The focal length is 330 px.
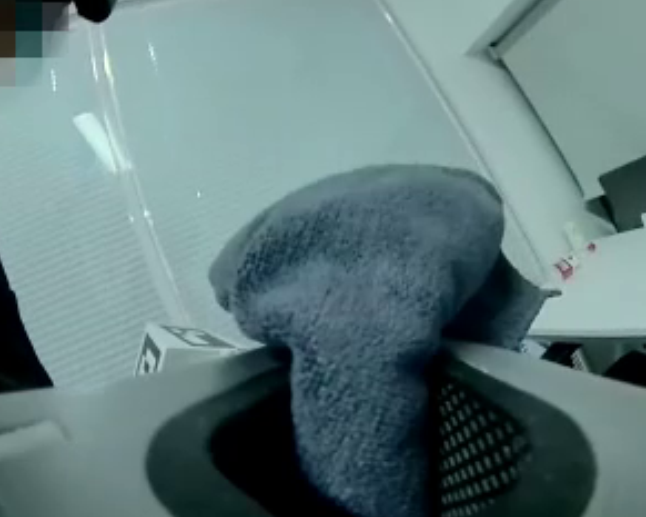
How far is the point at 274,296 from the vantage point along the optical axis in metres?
0.10

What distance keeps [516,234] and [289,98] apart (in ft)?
3.24

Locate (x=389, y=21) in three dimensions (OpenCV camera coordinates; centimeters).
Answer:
(27.0, -104.5, 122.2)

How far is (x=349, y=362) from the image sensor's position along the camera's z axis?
89 millimetres

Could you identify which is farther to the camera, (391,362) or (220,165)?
(220,165)

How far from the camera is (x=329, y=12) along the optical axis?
3.762 feet

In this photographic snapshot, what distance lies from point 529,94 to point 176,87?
140.2cm

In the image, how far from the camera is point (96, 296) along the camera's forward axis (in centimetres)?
82.7

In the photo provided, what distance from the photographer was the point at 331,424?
0.09 meters

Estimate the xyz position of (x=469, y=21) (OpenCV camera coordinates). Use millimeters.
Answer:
(591, -967, 1065)

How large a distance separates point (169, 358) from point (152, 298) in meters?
0.70

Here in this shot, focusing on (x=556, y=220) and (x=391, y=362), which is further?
(x=556, y=220)

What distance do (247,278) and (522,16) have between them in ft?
5.09

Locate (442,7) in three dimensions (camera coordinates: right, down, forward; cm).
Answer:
(50.6, -109.2, 113.8)

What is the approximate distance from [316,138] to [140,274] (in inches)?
26.04

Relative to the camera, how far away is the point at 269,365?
0.09 metres

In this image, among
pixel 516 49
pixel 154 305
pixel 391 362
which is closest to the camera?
pixel 391 362

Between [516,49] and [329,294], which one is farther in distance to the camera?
[516,49]

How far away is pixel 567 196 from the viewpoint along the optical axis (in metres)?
1.21

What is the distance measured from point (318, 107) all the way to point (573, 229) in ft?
3.78

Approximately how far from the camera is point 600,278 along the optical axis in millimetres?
976

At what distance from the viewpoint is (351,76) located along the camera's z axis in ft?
3.76

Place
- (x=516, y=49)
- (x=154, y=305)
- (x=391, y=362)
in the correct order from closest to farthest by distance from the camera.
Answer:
(x=391, y=362)
(x=154, y=305)
(x=516, y=49)
